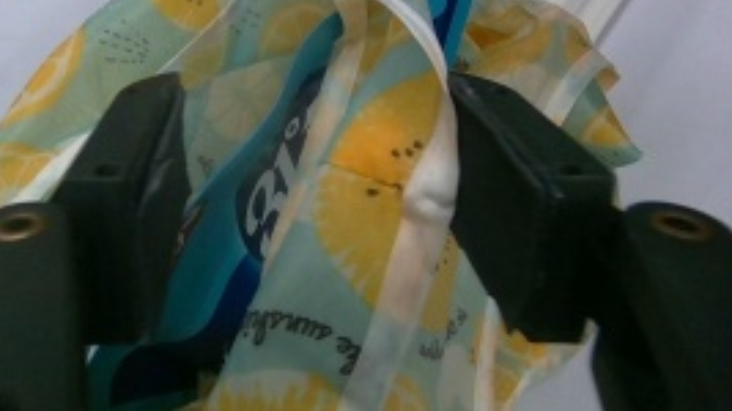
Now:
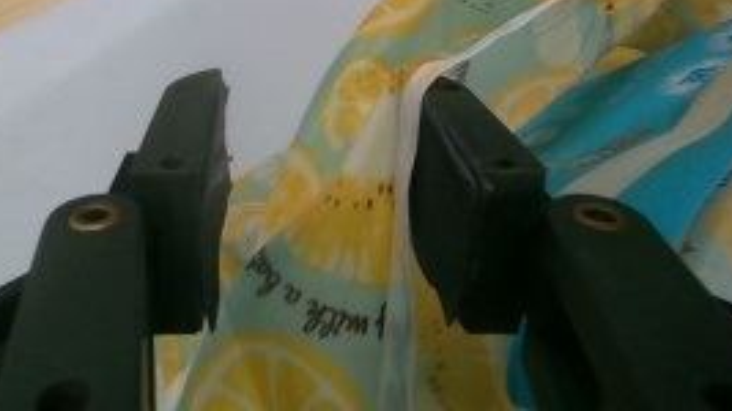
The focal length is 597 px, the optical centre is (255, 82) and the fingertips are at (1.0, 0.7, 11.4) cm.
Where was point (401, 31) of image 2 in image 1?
[41, 109]
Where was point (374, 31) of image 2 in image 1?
[13, 117]
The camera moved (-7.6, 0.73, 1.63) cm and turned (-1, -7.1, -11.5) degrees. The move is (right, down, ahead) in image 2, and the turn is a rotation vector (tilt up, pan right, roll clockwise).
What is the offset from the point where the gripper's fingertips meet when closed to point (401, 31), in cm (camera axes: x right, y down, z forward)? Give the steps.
Same point in image 1: (41, 109)
Lens distortion: small
Without the rotation = (41, 109) rotated by (1, 7.1, 11.5) degrees = (121, 63)
Parallax in x = 121 - 401 = -280 px
Pixels from centre = 121 - 255 = -134 px
Depth = (focal length * move right - pixels from centre * move ahead) / parallax = (597 * (-7.6) - (-134) * 1.63) / (-280) = (-4537.2 - (-218.42)) / (-280) = -4318.78 / (-280) = 15.4 cm
Right of the camera = (x - centre x) * depth / focal length = (401 - 255) * 15.4 / 597 = 3.8 cm
Down from the camera = (y - centre y) * depth / focal length = (31 - 82) * 15.4 / 597 = -1.3 cm
Offset = (right, down, depth) - fingertips = (3.8, -1.3, 15.4) - (1.0, 0.7, 11.4) = (2.8, -2.0, 4.0) cm
Would closing now pinch that exact spot? no
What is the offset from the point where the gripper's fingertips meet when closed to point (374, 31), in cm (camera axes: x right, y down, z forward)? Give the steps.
Same point in image 1: (13, 117)
Lens distortion: small
Without the rotation = (13, 117) rotated by (1, 7.1, 11.5) degrees = (94, 66)
Parallax in x = 94 - 374 = -280 px
Pixels from centre = 94 - 255 = -161 px
Depth = (focal length * move right - pixels from centre * move ahead) / parallax = (597 * (-7.6) - (-161) * 1.63) / (-280) = (-4537.2 - (-262.43)) / (-280) = -4274.77 / (-280) = 15.3 cm
Right of the camera = (x - centre x) * depth / focal length = (374 - 255) * 15.3 / 597 = 3.0 cm
Down from the camera = (y - centre y) * depth / focal length = (31 - 82) * 15.3 / 597 = -1.3 cm
Offset = (right, down, depth) - fingertips = (3.0, -1.3, 15.3) - (1.0, 0.7, 11.4) = (2.0, -2.0, 3.9) cm
Would closing now pinch that exact spot? no
